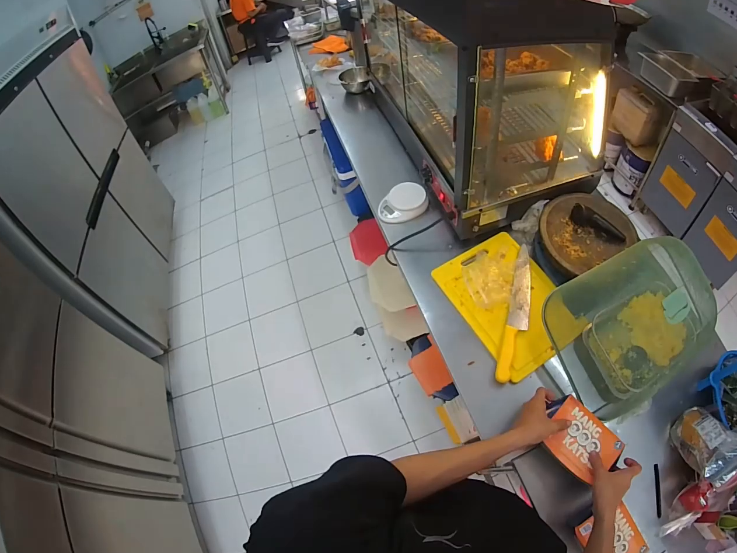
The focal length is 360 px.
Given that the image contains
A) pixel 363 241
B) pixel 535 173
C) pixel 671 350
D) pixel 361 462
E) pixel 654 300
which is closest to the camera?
pixel 361 462

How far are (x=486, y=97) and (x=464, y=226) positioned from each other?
0.336m

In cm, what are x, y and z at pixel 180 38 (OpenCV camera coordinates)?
(-222.1, -262.4, 296.9)

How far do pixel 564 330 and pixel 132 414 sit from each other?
1.579 m

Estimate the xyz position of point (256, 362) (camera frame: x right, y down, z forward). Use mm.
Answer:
(-592, 451, 1784)

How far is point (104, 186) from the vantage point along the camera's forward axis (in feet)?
4.848

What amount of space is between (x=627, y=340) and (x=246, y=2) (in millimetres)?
4619

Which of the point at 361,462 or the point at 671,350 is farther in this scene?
the point at 671,350

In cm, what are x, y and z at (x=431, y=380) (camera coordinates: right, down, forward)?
(24.2, 41.5, 136.4)

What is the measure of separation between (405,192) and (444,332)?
445mm

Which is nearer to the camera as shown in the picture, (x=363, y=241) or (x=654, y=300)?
(x=654, y=300)

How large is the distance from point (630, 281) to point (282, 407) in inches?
59.99

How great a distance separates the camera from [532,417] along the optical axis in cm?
56.5

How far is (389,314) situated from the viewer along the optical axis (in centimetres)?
151.9

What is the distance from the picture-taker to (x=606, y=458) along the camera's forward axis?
19.98 inches

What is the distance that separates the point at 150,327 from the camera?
63.37 inches

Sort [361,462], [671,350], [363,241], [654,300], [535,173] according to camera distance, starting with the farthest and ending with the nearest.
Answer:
1. [363,241]
2. [535,173]
3. [654,300]
4. [671,350]
5. [361,462]

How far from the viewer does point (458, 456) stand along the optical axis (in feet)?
1.582

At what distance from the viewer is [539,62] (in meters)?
0.688

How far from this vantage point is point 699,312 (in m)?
0.641

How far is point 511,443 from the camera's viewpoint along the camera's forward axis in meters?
0.501

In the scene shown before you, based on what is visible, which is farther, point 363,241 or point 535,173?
point 363,241

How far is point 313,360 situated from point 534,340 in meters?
1.230
